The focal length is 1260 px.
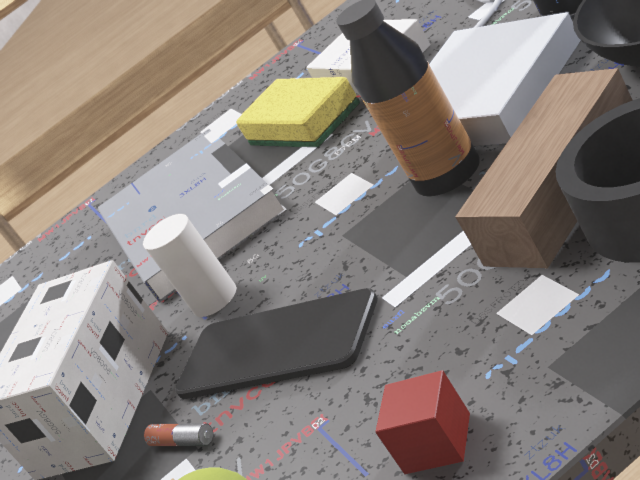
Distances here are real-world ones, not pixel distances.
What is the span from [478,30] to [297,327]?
0.32 m

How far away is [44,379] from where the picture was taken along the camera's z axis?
820mm

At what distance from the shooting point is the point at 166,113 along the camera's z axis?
326.4 centimetres

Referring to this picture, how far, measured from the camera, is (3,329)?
3.586 feet

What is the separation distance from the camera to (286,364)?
2.687 ft

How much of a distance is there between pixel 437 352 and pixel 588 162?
0.488 ft

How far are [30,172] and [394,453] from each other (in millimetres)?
1356

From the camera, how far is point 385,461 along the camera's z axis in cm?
71.0

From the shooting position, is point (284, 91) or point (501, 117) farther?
point (284, 91)

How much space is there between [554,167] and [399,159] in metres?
0.15

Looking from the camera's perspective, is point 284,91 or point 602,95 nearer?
point 602,95

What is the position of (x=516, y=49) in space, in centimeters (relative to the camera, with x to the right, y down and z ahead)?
(14.9, -14.4, 95.4)

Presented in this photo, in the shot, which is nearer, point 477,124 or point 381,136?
point 477,124

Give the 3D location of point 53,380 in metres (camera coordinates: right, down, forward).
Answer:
(-0.173, 0.091, 0.816)

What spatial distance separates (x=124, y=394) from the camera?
2.876 feet

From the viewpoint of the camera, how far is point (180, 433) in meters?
0.81

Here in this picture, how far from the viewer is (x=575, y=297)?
2.420 ft
